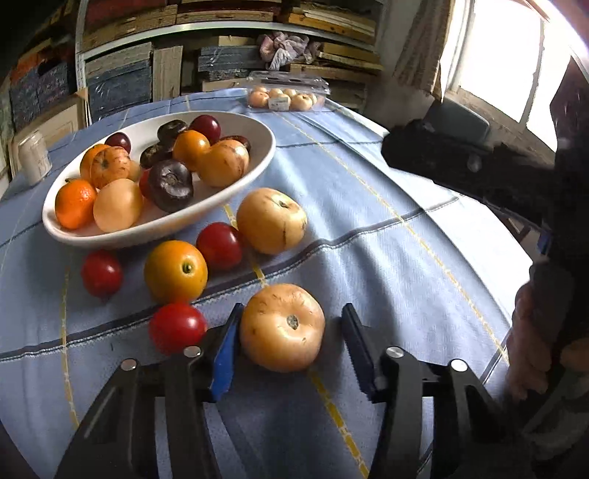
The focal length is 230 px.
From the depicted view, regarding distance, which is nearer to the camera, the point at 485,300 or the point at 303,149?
the point at 485,300

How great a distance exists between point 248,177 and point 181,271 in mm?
78

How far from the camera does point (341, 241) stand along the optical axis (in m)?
0.175

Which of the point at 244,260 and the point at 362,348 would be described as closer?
the point at 362,348

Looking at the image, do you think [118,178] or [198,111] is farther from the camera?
[198,111]

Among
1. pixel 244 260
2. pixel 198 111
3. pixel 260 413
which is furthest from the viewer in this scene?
pixel 198 111

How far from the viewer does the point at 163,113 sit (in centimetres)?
34.8

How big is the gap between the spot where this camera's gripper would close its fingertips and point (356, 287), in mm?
46

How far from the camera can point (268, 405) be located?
0.094 meters

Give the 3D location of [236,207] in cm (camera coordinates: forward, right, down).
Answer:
(18.4, -5.0, -3.6)

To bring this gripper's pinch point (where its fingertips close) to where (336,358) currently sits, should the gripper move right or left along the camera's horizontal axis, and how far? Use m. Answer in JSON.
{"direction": "right", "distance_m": 0.023}

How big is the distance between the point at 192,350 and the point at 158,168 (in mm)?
130

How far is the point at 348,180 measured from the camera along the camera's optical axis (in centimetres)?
24.0

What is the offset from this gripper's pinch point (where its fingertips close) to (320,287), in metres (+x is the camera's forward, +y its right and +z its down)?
(0.014, 0.016, -0.011)

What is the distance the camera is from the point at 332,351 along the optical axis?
0.117 metres

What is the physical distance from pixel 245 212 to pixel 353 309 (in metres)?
0.084

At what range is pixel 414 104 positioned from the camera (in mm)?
1105

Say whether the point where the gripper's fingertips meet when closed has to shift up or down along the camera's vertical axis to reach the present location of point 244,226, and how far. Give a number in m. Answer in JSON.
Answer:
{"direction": "up", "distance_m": 0.050}

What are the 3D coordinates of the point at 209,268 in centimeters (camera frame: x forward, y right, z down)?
(14.2, -5.7, 1.2)

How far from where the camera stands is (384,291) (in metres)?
0.149

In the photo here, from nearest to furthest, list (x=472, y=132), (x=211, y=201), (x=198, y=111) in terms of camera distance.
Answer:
(x=211, y=201) → (x=198, y=111) → (x=472, y=132)

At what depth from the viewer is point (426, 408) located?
96mm

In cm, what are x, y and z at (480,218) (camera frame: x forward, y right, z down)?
(25.1, 27.3, -4.7)

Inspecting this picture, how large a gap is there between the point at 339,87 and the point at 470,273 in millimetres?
1517

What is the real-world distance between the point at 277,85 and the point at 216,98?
0.486 ft

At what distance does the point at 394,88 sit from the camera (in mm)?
1169

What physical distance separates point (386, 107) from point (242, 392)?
5.851 feet
